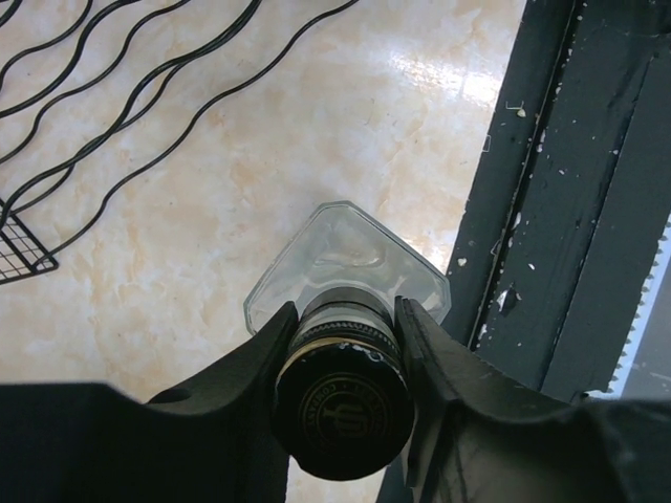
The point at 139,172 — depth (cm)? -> 35.8 cm.
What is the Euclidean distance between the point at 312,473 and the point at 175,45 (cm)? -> 34.6 cm.
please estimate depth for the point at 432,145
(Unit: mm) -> 352 mm.
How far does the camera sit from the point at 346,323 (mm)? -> 107 mm.
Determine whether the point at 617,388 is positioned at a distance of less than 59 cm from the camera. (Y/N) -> Y.
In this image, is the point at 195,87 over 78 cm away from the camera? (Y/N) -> N.
